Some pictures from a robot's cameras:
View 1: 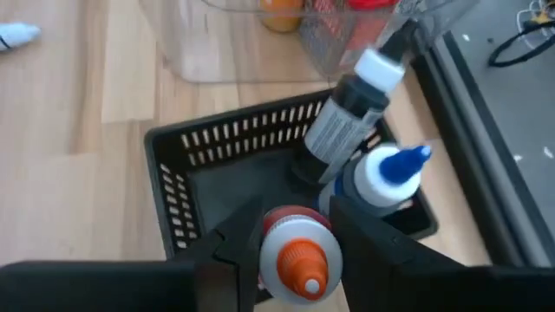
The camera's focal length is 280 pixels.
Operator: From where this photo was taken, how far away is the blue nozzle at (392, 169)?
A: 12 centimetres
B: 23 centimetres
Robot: A
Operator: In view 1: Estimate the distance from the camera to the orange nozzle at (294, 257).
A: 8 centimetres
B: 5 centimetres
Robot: A
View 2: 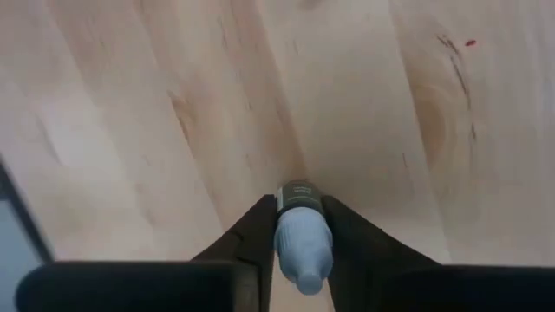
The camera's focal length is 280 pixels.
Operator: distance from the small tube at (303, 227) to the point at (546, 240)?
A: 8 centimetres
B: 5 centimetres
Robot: A
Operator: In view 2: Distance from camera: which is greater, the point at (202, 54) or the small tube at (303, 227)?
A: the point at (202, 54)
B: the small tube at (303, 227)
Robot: A
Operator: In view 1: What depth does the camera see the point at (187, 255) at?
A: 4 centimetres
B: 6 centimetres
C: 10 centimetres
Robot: B
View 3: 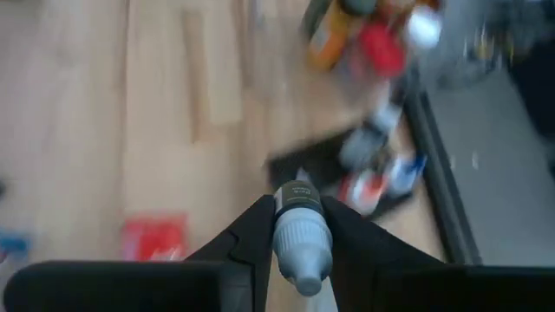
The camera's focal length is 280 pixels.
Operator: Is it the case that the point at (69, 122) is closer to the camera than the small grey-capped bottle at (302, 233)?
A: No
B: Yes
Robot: A
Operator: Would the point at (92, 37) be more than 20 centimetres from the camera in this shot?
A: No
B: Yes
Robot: B
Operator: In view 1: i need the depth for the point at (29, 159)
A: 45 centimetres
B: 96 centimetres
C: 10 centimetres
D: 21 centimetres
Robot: D
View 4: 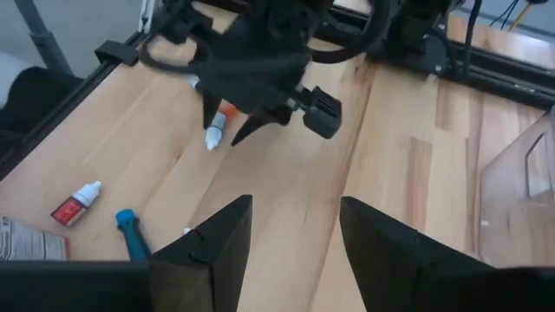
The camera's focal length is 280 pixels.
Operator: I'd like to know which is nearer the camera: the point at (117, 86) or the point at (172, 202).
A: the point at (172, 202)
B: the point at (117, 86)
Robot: A
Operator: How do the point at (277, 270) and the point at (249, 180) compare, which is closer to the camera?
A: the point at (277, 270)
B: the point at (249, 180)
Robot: A
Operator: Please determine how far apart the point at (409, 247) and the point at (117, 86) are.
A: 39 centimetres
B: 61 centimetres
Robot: A
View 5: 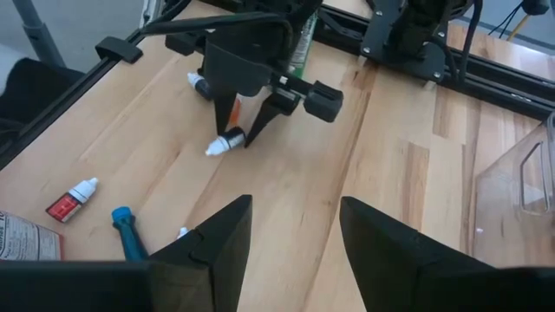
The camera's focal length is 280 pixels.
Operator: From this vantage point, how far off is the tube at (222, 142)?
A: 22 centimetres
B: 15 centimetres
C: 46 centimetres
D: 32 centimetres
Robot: D
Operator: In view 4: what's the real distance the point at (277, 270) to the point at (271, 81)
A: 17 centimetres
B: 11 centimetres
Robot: A
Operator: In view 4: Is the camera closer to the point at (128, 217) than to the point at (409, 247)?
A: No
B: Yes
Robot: A
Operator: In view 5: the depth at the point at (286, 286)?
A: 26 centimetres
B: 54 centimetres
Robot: A
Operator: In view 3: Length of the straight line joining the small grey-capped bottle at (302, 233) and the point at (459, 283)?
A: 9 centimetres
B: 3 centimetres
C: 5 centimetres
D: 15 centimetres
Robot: C
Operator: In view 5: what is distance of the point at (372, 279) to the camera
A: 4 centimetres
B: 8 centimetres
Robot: B
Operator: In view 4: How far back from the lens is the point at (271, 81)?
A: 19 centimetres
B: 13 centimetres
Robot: A
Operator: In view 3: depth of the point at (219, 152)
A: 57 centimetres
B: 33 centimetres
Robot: B
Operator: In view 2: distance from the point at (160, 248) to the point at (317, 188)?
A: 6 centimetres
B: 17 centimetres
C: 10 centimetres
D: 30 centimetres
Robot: C
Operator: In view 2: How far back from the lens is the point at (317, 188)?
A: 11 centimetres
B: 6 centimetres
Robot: A
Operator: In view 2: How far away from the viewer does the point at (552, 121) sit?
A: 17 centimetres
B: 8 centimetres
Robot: B
